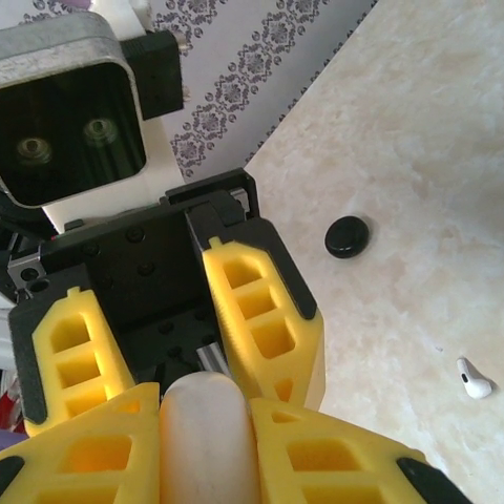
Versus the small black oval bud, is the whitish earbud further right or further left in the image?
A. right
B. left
A
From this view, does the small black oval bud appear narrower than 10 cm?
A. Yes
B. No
A
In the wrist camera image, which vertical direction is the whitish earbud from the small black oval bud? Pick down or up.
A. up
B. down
B
